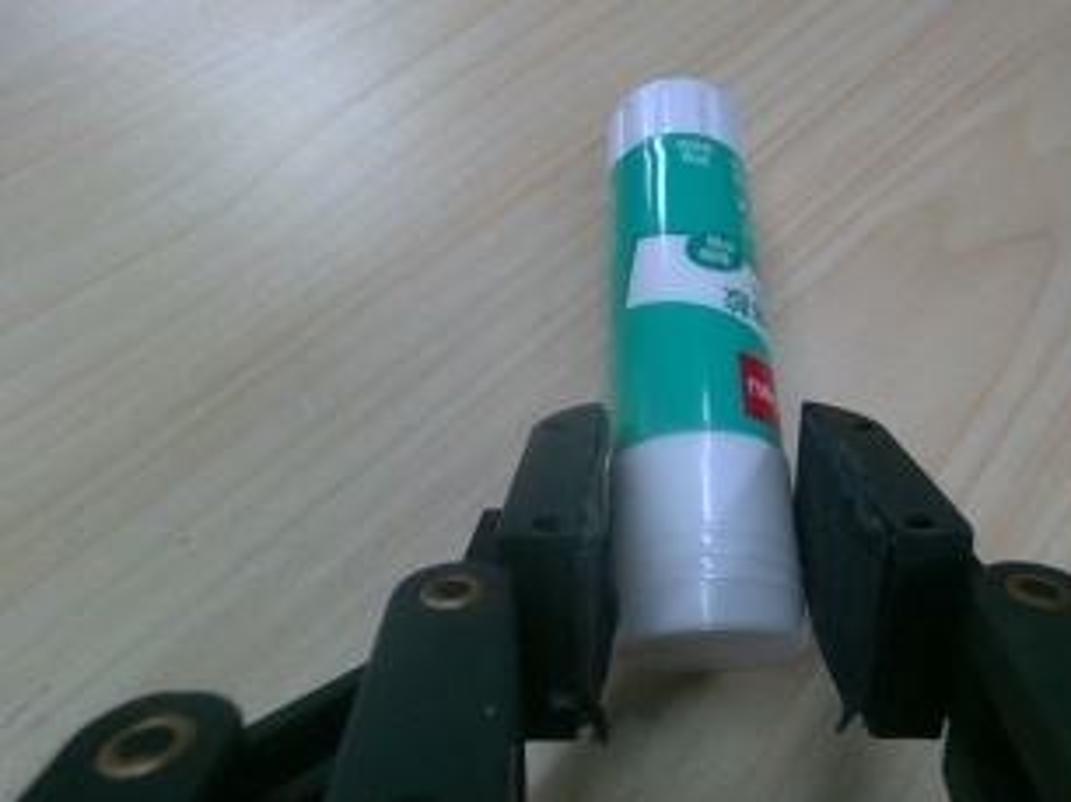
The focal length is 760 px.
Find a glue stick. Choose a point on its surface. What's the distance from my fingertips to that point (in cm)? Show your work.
Where the fingertips would meet: at (695, 471), depth ~ 11.4 cm
Glue stick: at (705, 551), depth ~ 8.4 cm
Ahead = object depth - fingertip depth = 8.4 - 11.4 = -3.0 cm
Right of the fingertips ~ -0.1 cm
Down from the fingertips ~ 0.7 cm
Distance = sqrt(ahead**2 + right**2 + down**2) = sqrt((-3.0)**2 + (-0.1)**2 + 0.7**2) = 3.1 cm
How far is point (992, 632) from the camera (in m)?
0.065
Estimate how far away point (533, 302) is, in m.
0.144
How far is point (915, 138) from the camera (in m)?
0.166
